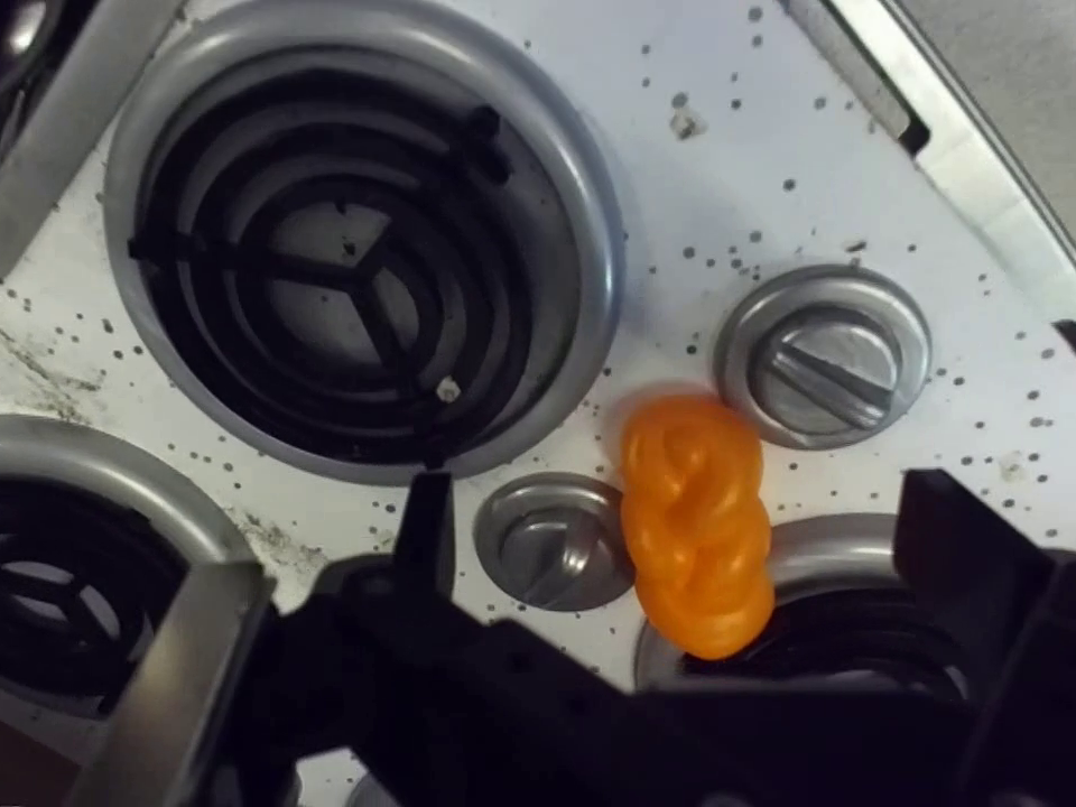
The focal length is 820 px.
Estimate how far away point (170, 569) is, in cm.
27.3
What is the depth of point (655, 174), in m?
0.199
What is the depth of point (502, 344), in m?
0.215
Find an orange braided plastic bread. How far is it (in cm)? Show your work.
Pixel: (696, 526)
Edges: (681, 392), (711, 661)
Apparent span = sqrt((711 - 681)**2 + (661 - 392)**2) = 271 px
Physical span ~ 7.5 cm
Distance from the camera = focal length * physical span / apparent span = 820 * 7.5 / 271 = 22.7 cm
